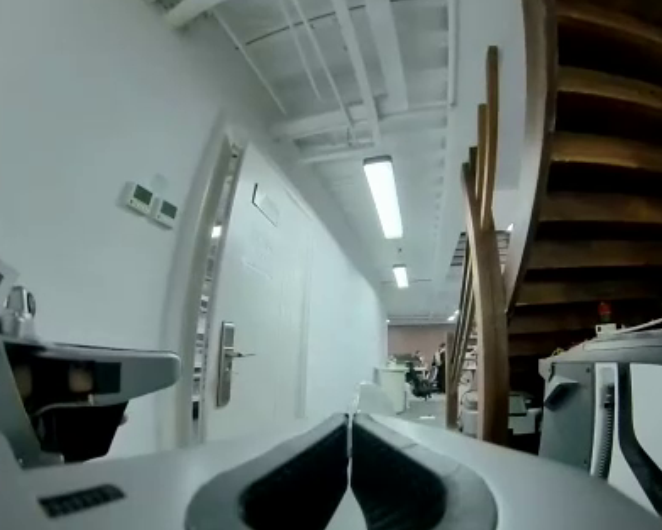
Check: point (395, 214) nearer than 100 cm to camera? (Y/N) N
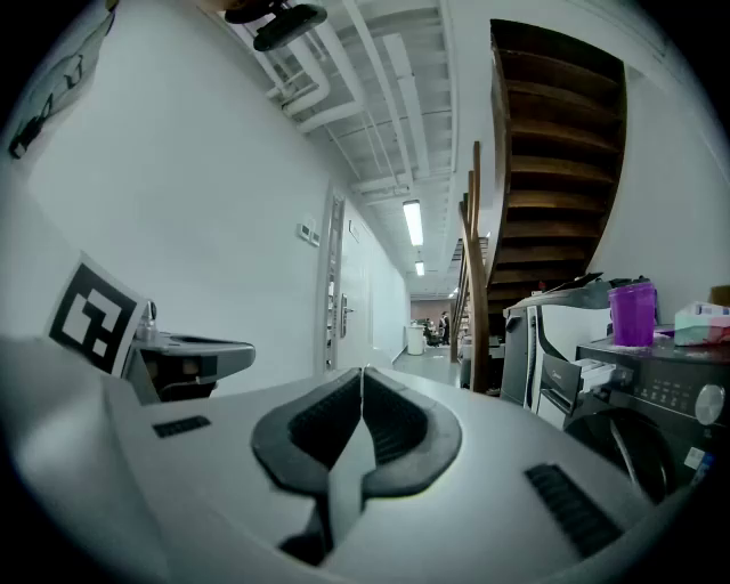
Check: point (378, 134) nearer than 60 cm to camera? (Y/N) N
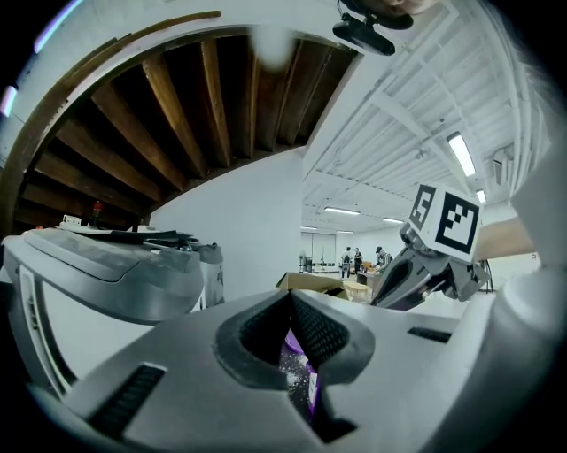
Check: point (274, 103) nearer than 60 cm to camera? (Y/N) N
